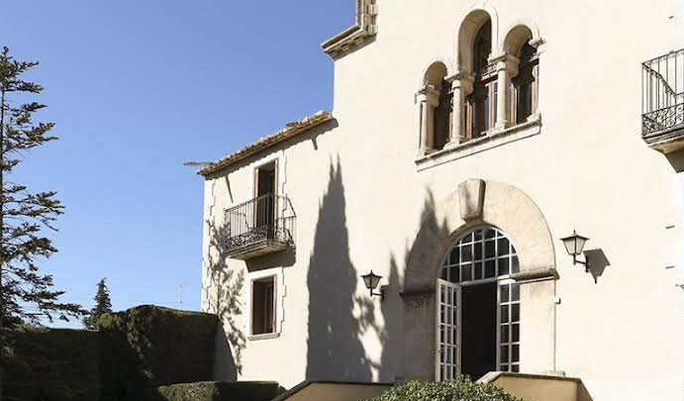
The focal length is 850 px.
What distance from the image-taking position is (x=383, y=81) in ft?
51.3

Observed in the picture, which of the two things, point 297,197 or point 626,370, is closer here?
point 626,370

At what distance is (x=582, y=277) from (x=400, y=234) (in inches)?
161

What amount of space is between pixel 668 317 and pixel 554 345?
1.92m

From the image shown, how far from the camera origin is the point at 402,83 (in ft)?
49.6

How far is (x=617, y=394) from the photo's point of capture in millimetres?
10629

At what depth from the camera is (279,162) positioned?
18.5 metres

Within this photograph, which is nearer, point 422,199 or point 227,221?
point 422,199

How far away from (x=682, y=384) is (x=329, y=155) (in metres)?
8.81

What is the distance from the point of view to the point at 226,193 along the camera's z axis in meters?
20.7

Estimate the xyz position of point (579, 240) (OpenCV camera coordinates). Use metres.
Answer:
(3.21, 0.53, 11.23)

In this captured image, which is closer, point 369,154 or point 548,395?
point 548,395

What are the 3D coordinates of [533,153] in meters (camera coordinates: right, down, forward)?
(2.84, -0.69, 12.42)

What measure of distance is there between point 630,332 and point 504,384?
1803mm

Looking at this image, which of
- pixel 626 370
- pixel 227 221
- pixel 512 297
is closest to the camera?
pixel 626 370

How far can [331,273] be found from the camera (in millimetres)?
16270

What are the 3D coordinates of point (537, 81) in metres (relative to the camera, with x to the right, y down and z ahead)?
(2.96, -1.80, 12.68)

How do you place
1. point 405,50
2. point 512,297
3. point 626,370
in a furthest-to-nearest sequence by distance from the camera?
point 405,50 → point 512,297 → point 626,370

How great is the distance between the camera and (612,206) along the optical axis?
36.3 ft

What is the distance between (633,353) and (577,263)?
150 centimetres

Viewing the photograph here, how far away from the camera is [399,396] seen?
8737mm

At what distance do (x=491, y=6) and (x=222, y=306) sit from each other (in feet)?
32.4

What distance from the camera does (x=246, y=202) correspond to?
62.9 ft
